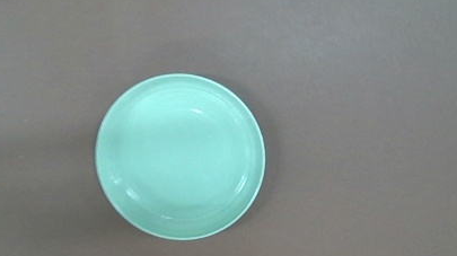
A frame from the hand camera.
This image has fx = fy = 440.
[INFO] the mint green plate measured width (cm): 20
[INFO] camera-to-mint green plate distance (cm): 53
